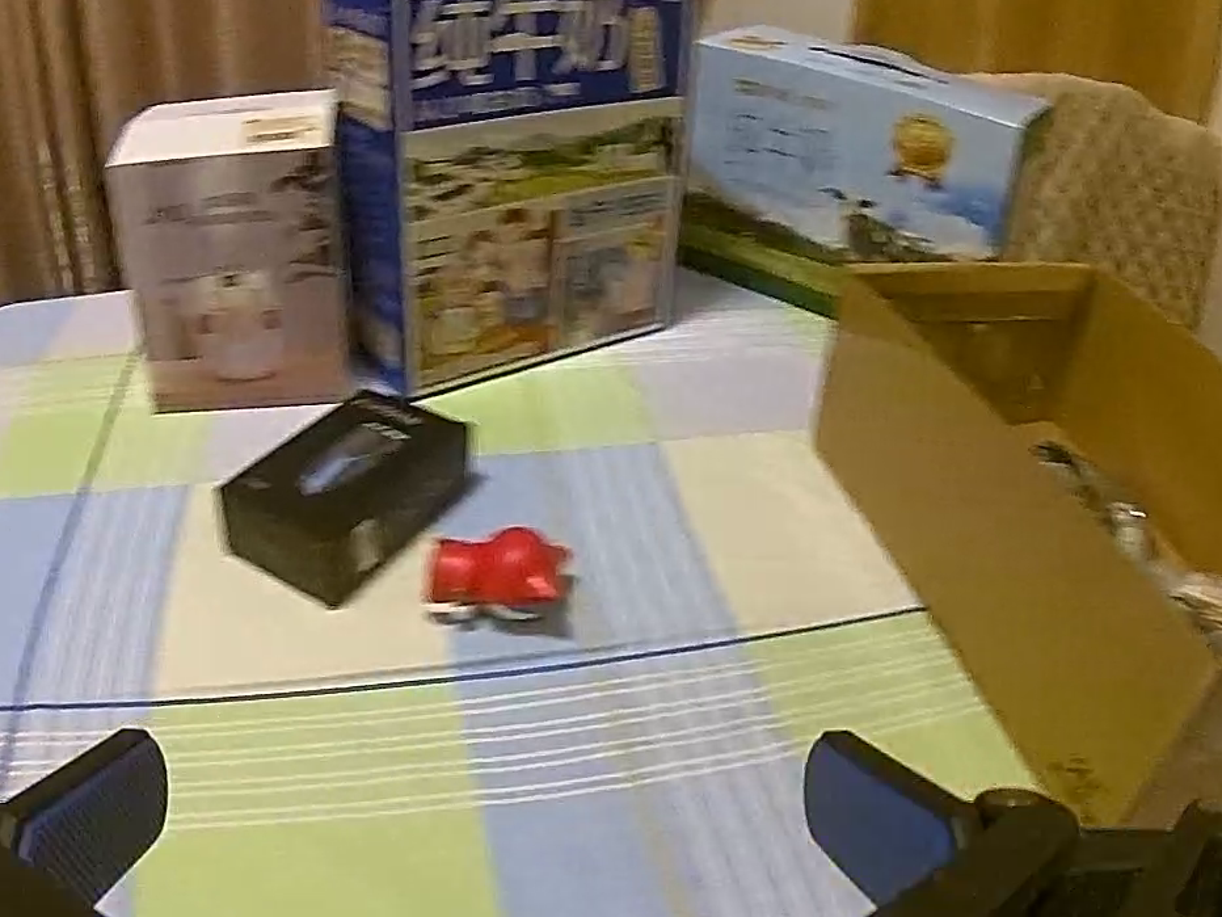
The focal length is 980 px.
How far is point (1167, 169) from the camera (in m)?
0.82
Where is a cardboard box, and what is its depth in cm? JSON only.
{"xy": [1172, 710], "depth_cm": 30.6}
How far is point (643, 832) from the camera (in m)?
0.40
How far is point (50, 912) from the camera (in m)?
0.07
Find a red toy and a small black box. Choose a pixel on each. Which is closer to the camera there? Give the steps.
Red toy: at (510, 573), depth ≈ 47.5 cm
Small black box: at (379, 467), depth ≈ 52.6 cm
Comparison: 47.5 < 52.6
Closer: red toy
